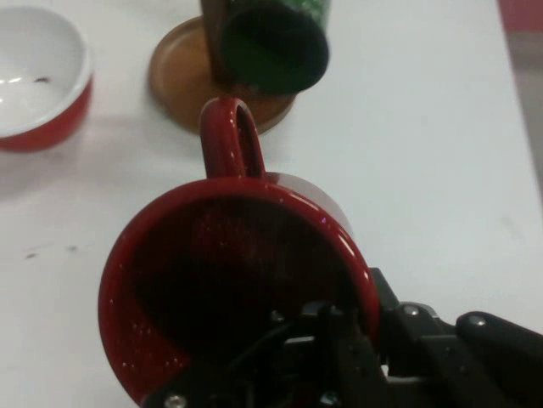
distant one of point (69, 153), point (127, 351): point (69, 153)
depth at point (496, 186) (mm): 454
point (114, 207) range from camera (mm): 451
